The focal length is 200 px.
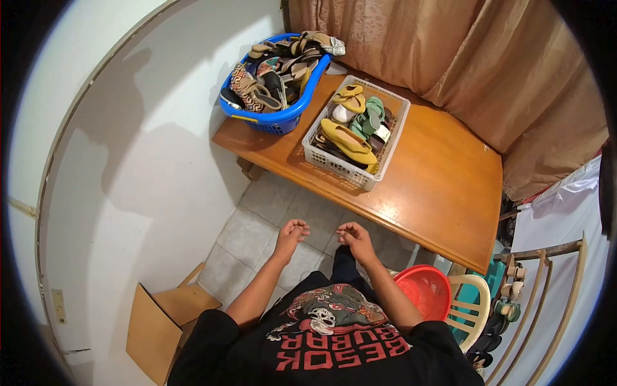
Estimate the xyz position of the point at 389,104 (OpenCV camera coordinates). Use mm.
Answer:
(412, -465, 937)

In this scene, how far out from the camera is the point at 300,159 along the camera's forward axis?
839mm

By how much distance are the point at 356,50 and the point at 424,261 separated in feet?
5.212

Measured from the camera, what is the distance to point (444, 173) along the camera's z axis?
78.9cm

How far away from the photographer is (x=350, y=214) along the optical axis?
1494 mm

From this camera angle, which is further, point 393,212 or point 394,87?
point 394,87

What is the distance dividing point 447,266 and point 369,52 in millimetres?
1660

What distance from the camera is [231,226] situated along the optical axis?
151.0 cm

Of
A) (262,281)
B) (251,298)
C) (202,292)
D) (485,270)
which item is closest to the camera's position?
(251,298)

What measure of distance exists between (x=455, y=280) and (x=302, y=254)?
3.485 feet

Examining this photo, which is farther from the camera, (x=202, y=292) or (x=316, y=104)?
(x=202, y=292)

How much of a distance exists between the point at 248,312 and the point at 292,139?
0.712m

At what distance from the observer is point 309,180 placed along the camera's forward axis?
32.01 inches

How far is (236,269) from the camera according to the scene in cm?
142.1

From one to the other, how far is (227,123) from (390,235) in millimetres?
1313

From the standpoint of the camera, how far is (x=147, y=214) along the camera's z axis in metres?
0.724

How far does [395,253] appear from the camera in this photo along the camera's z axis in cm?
137.2

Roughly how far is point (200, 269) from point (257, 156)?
1203 millimetres

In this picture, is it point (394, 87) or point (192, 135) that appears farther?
point (394, 87)

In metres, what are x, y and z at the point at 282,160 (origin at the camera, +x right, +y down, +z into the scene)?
(-0.134, -0.130, 0.841)

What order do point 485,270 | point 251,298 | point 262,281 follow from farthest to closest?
point 485,270, point 262,281, point 251,298

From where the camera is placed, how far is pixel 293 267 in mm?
1373

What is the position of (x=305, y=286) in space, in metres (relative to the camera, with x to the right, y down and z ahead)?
(-0.025, 0.306, 0.579)
